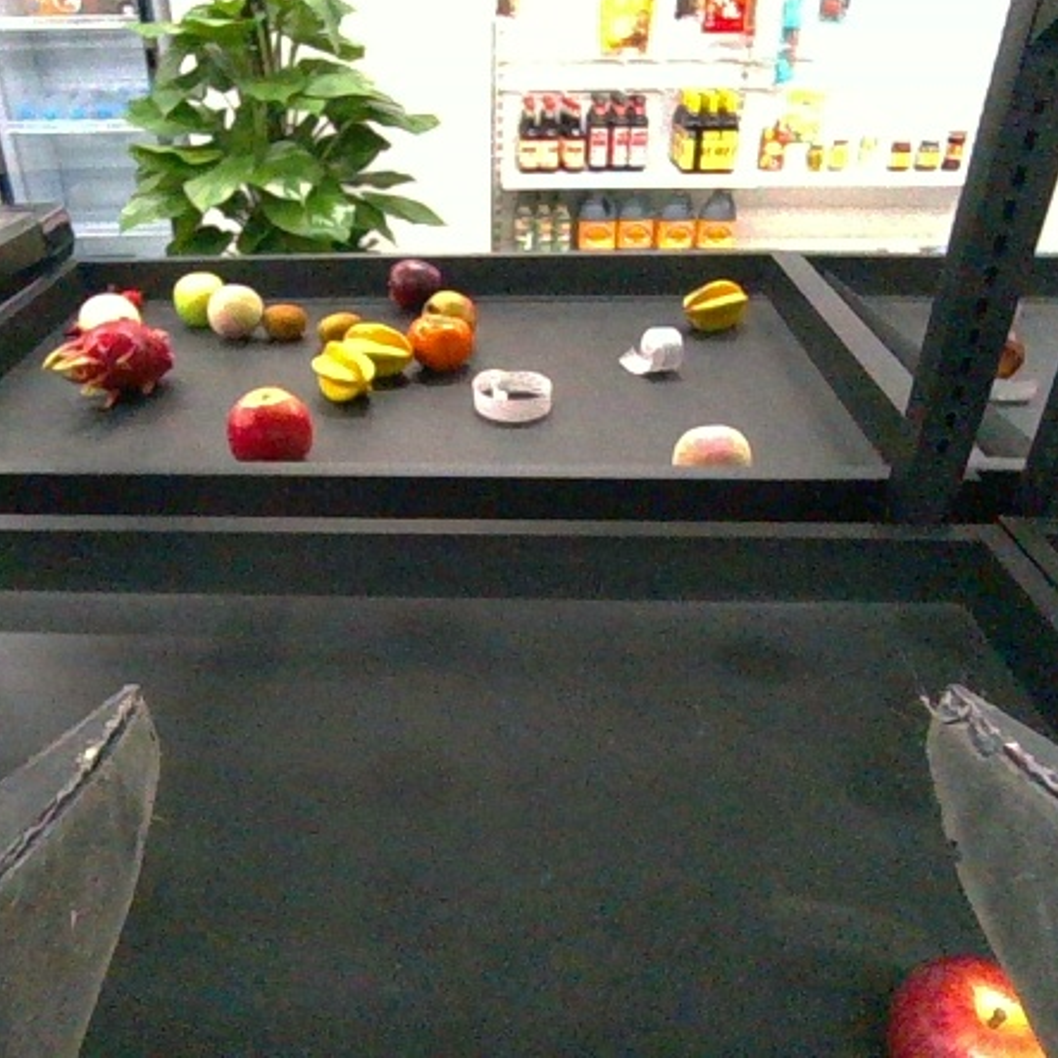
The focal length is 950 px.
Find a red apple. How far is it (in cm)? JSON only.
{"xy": [270, 420], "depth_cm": 102.3}
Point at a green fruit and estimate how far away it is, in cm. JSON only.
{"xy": [191, 294], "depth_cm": 142.4}
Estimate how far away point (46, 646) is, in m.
0.803
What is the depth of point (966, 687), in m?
0.730
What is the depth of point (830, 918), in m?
0.566
